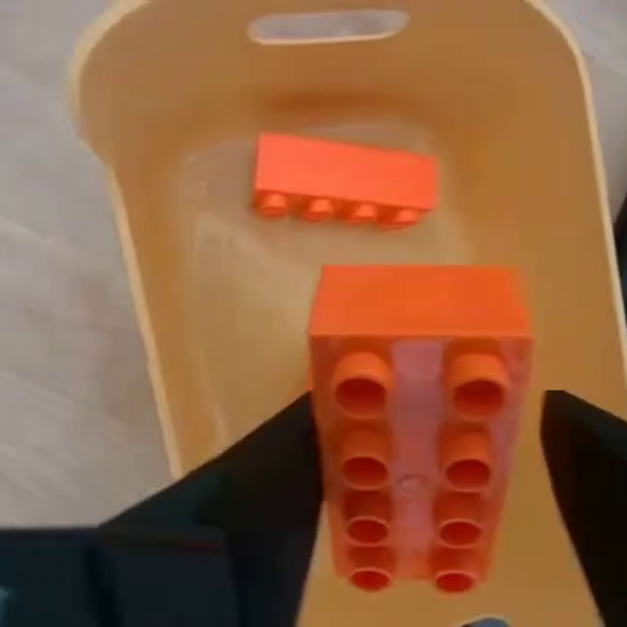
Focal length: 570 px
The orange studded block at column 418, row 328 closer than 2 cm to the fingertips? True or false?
False
